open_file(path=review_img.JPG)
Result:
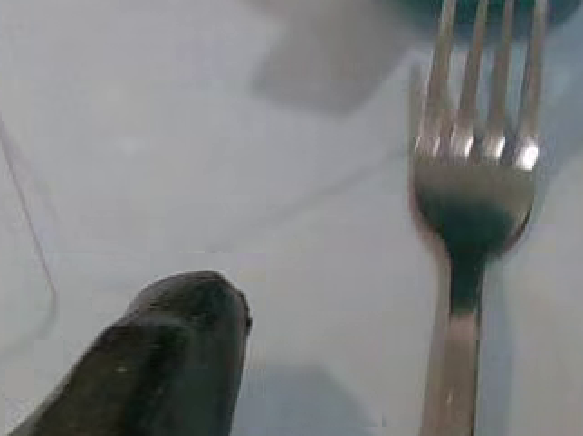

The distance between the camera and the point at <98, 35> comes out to 18.9 centimeters.
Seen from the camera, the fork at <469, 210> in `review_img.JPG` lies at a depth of 13.3 centimeters.
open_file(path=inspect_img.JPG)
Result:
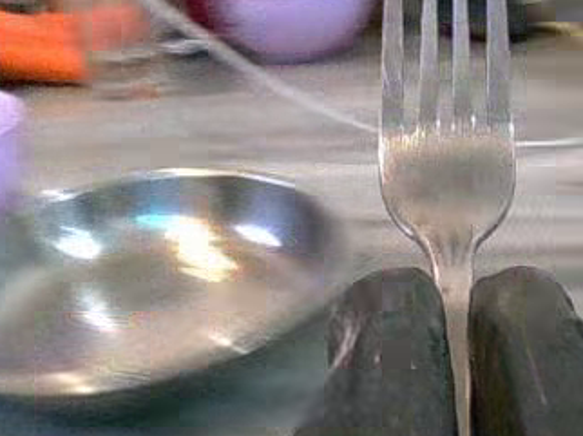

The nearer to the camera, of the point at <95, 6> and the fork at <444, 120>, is the fork at <444, 120>.
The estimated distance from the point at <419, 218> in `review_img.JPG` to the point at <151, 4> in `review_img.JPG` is 10.1 centimeters.
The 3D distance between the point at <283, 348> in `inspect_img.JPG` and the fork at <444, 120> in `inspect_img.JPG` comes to 13.9 centimeters.
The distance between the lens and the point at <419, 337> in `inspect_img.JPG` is 7.6 centimeters.
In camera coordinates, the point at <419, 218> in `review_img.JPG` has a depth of 13.7 centimeters.
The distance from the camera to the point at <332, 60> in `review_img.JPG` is 17.5 centimeters.
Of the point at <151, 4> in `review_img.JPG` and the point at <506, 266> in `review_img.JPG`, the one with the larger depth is the point at <151, 4> in `review_img.JPG`.
